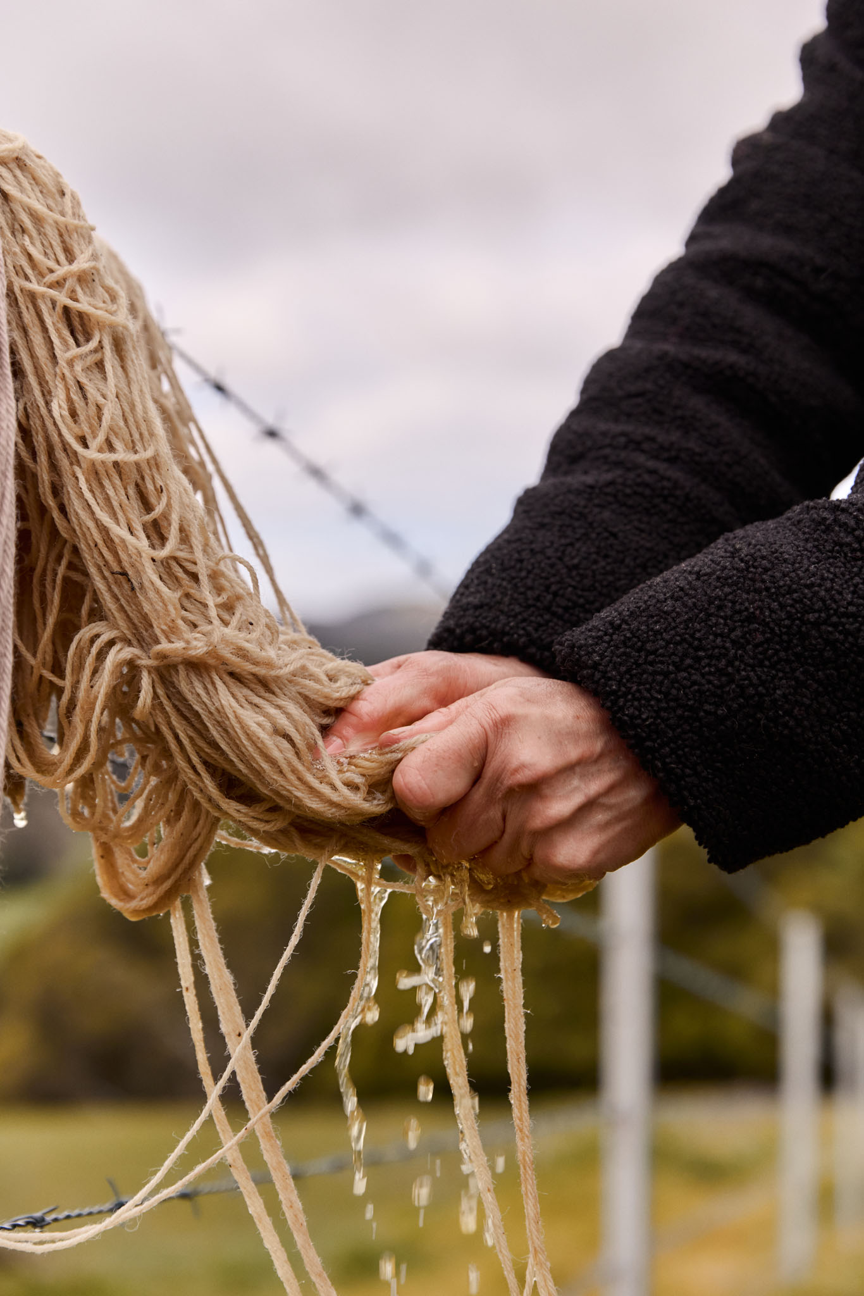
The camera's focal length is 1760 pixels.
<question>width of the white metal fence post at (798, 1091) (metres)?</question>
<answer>0.1 meters</answer>
